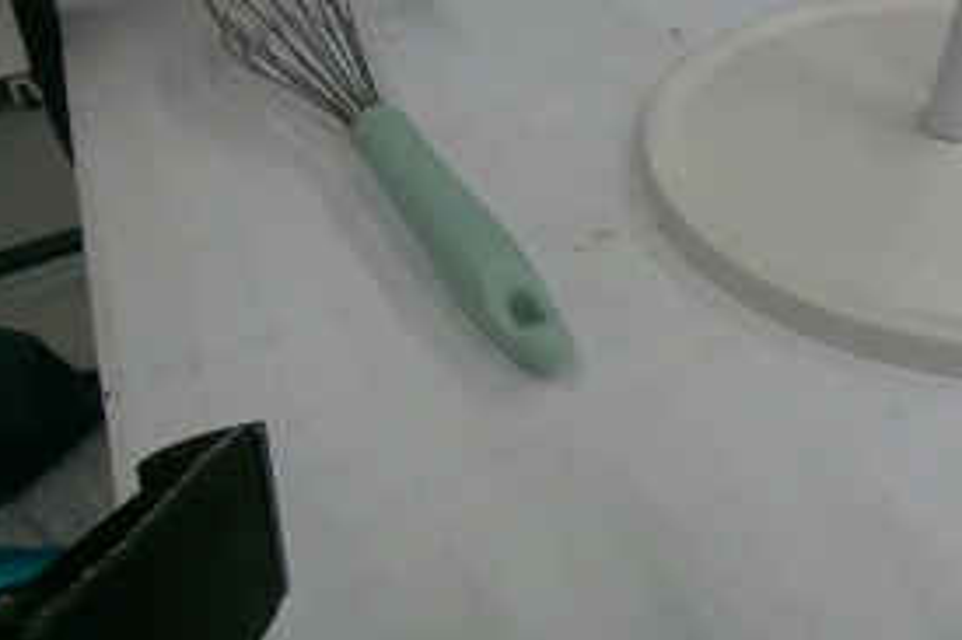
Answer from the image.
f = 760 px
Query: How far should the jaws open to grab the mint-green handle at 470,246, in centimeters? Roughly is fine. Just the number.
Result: 2
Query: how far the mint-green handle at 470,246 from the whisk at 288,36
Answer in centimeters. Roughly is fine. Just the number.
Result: 23
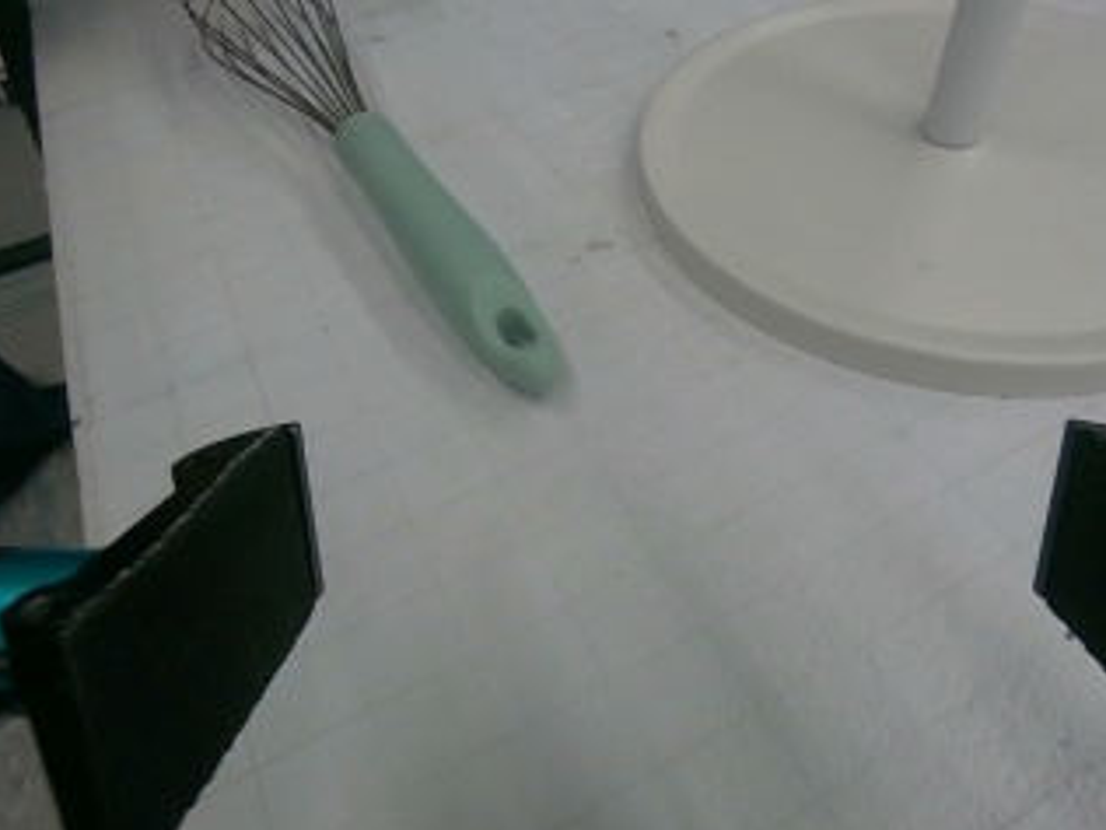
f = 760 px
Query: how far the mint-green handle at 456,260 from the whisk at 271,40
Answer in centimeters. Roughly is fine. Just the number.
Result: 23
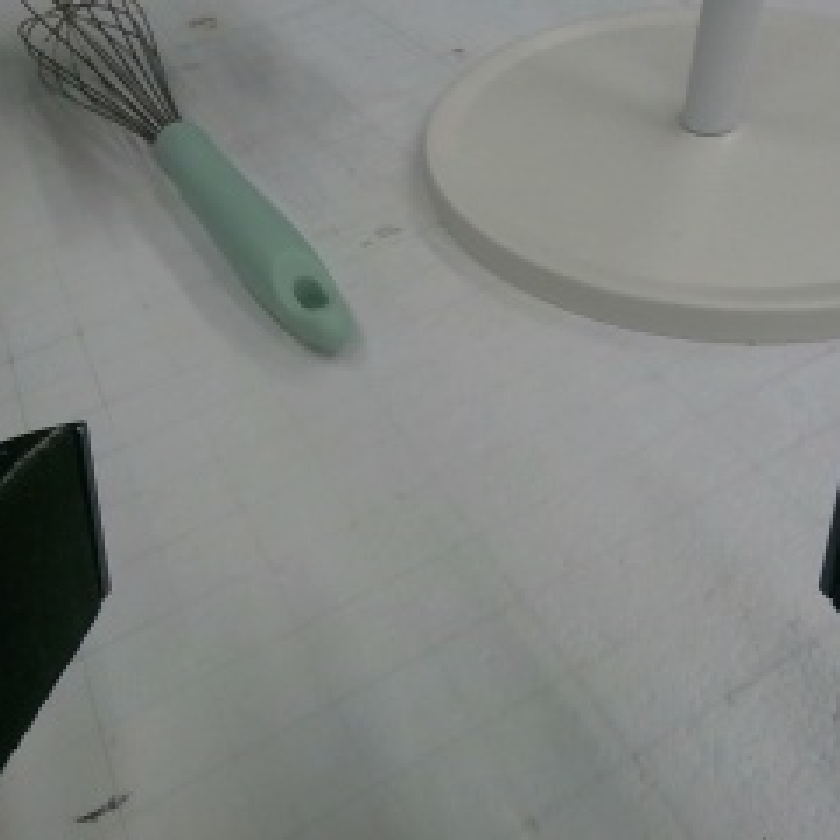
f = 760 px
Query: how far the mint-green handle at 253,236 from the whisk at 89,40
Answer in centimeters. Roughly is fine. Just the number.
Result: 25
